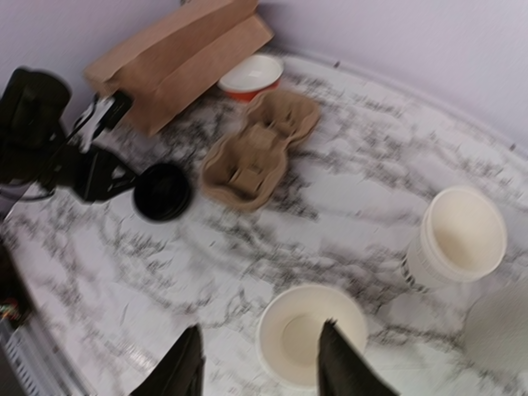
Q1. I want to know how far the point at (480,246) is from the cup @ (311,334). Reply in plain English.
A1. Between the point at (480,246) and the cup @ (311,334), the distance is 208 millimeters.

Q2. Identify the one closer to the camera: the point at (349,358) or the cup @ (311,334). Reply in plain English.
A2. Of the point at (349,358) and the cup @ (311,334), the shallower in depth is the point at (349,358).

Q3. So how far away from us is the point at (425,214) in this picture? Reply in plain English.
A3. From the viewpoint of this photo, the point at (425,214) is 227 millimeters away.

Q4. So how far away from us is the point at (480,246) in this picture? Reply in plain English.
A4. The distance from the camera to the point at (480,246) is 218 millimeters.

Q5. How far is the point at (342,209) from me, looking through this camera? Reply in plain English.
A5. From the lens, the point at (342,209) is about 373 millimeters away.

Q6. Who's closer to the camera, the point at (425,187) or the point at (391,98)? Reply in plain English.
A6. Of the point at (425,187) and the point at (391,98), the camera is closer to the point at (425,187).

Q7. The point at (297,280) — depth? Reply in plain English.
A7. The camera sees the point at (297,280) at a depth of 333 millimeters.

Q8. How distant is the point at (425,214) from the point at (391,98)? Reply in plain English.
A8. The real-world distance between the point at (391,98) and the point at (425,214) is approximately 328 millimeters.

